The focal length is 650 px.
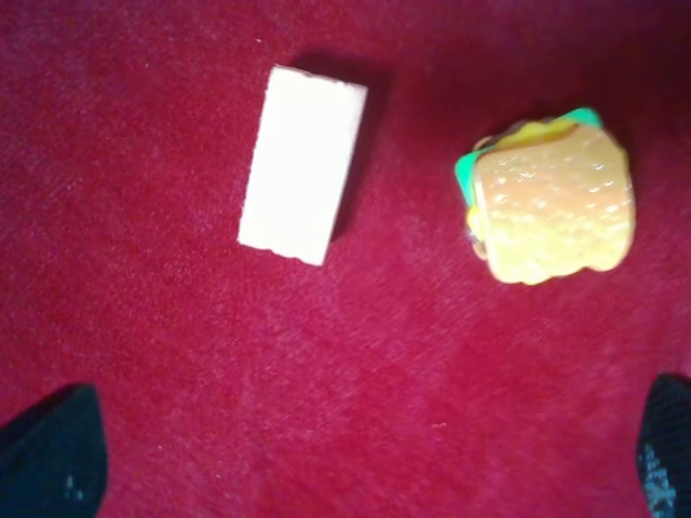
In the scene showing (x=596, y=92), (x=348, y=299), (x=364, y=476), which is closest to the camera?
(x=596, y=92)

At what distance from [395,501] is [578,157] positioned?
17.6cm

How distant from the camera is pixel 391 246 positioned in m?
0.271

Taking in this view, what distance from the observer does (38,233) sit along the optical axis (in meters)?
0.280

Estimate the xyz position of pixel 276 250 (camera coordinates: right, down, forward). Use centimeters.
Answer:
(-2.6, -0.1, 24.9)

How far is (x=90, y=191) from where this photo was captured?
0.273m

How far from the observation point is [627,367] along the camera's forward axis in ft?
0.917

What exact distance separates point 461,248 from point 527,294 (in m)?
0.034

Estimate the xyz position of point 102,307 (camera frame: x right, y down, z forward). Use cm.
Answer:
(-10.5, 2.3, 28.8)

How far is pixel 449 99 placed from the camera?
254mm

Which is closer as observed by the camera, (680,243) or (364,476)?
(680,243)

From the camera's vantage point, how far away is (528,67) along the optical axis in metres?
0.249

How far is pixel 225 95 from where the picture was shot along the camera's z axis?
258 millimetres

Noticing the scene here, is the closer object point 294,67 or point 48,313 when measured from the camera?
point 294,67

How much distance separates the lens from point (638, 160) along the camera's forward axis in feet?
0.838

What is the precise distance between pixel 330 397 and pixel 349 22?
158mm

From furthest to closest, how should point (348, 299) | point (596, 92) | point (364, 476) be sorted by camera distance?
point (364, 476)
point (348, 299)
point (596, 92)

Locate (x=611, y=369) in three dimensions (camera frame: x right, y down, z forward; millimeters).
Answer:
(113, 49, 280)

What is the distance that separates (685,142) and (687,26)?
42 millimetres

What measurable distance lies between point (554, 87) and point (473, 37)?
1.43 inches

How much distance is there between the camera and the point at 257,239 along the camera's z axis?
9.77 inches

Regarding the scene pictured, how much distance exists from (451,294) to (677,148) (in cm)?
10.2

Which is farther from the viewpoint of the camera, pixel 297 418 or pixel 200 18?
pixel 297 418
